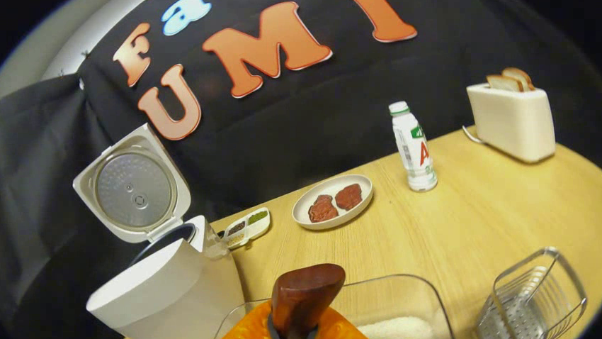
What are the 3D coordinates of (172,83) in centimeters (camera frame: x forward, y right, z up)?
(67.3, -45.1, 37.1)

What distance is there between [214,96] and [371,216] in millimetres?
634

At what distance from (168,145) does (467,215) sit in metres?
0.949

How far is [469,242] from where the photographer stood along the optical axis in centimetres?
23.5

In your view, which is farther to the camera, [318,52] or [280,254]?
[318,52]

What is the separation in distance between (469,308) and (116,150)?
1.999ft

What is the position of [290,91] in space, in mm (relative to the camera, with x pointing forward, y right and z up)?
(664, -31, 275)

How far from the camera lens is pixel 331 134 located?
70.4 cm

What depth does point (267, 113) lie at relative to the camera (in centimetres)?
70.2

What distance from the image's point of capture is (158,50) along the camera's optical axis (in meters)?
0.615

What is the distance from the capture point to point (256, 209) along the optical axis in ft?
2.536

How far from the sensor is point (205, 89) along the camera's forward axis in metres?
0.682

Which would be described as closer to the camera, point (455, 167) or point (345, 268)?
point (345, 268)

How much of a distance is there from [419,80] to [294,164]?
52.1cm

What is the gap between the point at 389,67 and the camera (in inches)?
23.14

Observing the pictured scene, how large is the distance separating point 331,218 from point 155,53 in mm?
886

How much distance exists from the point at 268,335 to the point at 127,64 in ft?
3.522

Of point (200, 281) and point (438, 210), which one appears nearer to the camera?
point (200, 281)

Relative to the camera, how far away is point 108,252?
57.8cm

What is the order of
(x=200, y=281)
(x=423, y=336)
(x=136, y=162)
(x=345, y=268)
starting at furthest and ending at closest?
(x=136, y=162) → (x=345, y=268) → (x=200, y=281) → (x=423, y=336)

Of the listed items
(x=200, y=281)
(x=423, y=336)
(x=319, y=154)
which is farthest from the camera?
(x=319, y=154)

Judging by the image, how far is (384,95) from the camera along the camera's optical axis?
24.71 inches

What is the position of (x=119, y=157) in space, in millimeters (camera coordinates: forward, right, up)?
(340, -351, 42)
